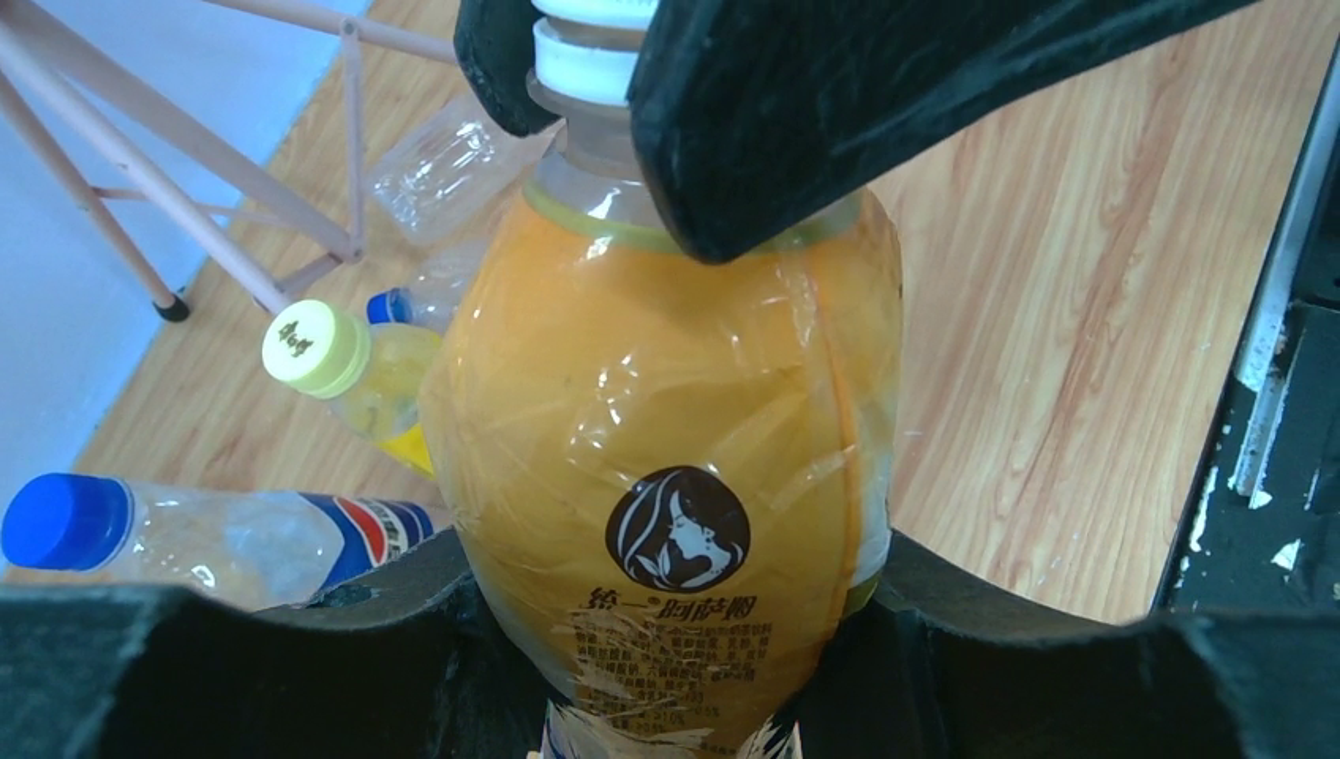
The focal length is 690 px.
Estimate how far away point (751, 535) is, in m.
0.063
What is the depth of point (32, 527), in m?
0.210
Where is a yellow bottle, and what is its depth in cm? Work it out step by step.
Pixel: (351, 362)
Endpoints: (340, 419), (400, 324)
Apparent size = √((400 - 340)² + (419 - 324)²) = 112 px
Physical size ≈ 4.0 cm
Distance = focal length × physical size / apparent size = 690 × 4.0 / 112 = 24.6 cm
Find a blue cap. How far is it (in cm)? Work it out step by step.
Pixel: (67, 517)
Endpoints: (62, 570), (69, 474)
Apparent size = √((69 - 62)² + (570 - 474)²) = 96 px
Physical size ≈ 3.0 cm
Distance = focal length × physical size / apparent size = 690 × 3.0 / 96 = 21.6 cm
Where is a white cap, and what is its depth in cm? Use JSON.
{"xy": [583, 71], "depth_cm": 5.7}
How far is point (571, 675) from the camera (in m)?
0.078
